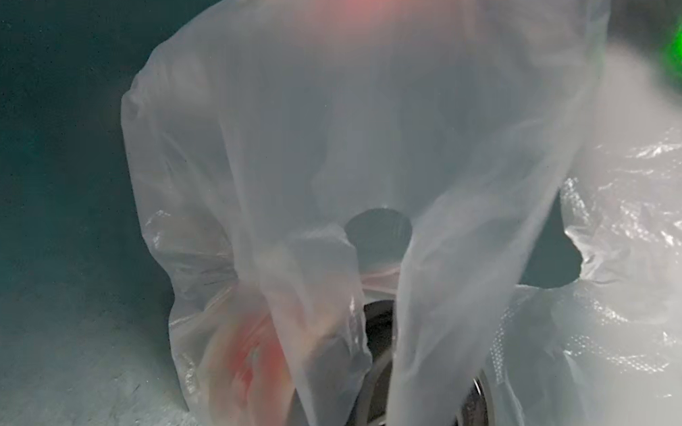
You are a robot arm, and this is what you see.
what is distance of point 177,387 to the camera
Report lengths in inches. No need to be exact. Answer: about 11 inches
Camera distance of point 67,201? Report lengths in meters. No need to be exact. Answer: about 0.26 meters
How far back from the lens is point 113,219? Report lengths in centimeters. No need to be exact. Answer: about 27 centimeters
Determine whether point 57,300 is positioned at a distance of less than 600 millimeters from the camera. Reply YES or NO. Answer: YES
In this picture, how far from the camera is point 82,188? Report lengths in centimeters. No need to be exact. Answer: about 26 centimeters
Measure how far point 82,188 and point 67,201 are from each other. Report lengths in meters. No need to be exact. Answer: about 0.01 meters
